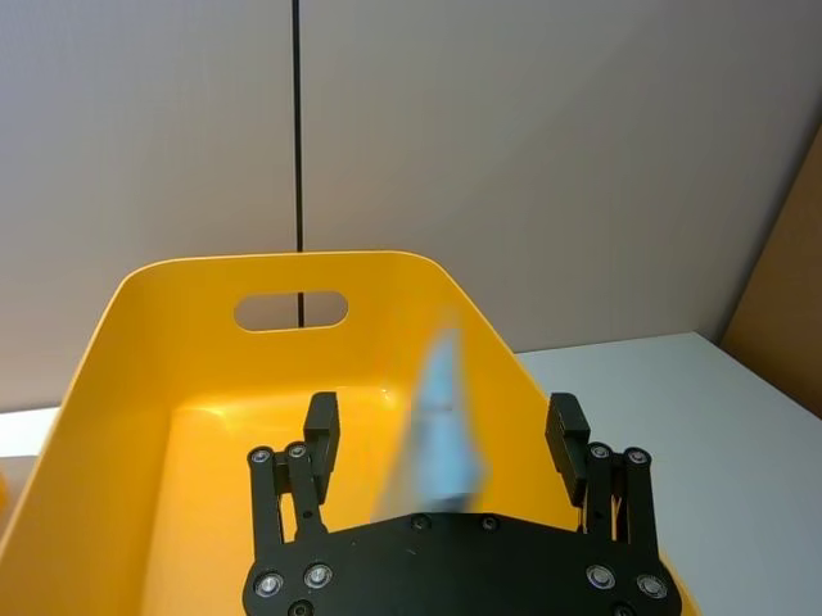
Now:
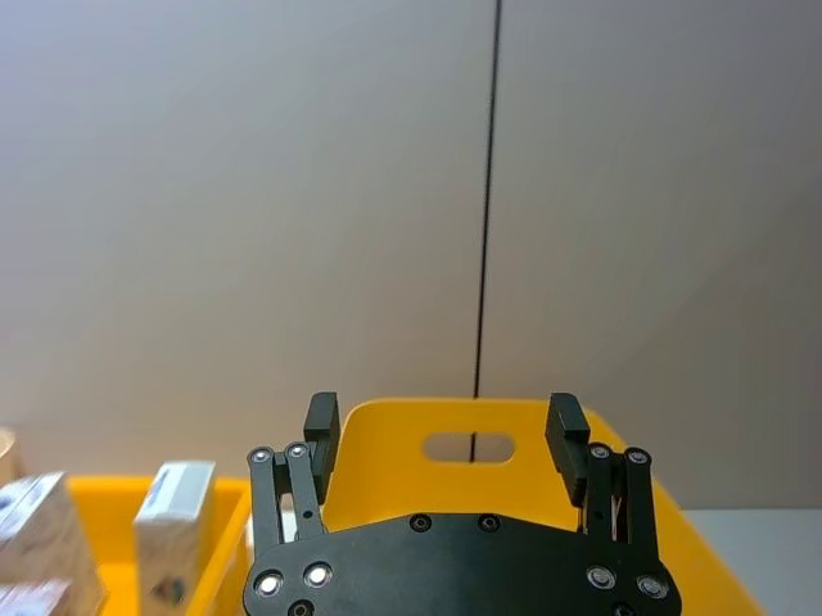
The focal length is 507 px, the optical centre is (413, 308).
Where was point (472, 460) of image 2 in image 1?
[300, 324]
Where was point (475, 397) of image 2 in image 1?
[300, 247]
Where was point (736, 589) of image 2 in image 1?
hidden
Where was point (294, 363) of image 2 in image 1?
[34, 212]
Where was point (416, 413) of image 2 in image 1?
[222, 273]
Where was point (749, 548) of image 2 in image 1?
[577, 387]
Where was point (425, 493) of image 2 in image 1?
[245, 366]
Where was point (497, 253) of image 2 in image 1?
[317, 56]
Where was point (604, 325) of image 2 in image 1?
[451, 159]
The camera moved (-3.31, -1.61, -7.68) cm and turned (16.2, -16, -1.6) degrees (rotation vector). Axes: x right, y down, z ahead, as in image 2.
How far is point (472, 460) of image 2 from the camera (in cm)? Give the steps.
Same point in image 1: (300, 324)
Lens distortion: small
Corrected for the turn = (300, 324) rotated by (-16.2, 16, 1.6) degrees = (440, 470)
Disparity in x = 440 - 472 = -32 px
Pixels from centre = 440 - 413 = 27 px
Depth = (focal length * move right - pixels from centre * move ahead) / disparity = (507 * (-3.31) - 27 * (-7.68)) / (-32) = (-1678.17 - (-207.36)) / (-32) = -1470.81 / (-32) = 46.0 cm
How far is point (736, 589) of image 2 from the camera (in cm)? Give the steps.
Same point in image 1: hidden, so can't triangulate
Estimated depth: about 24.1 cm
